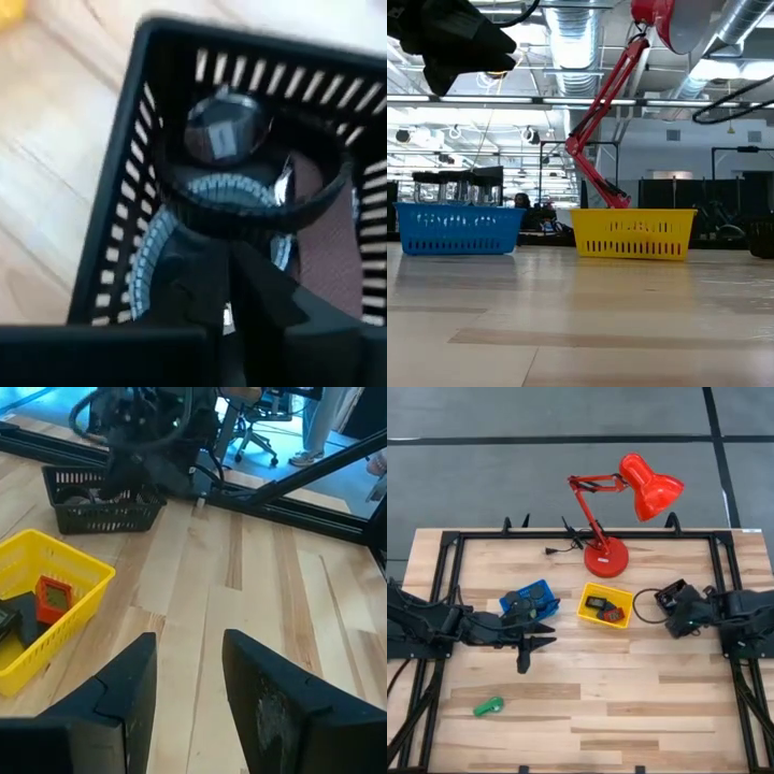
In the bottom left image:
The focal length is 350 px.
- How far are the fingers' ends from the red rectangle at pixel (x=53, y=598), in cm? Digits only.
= 26.7
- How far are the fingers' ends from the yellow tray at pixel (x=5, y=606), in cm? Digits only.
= 26.2
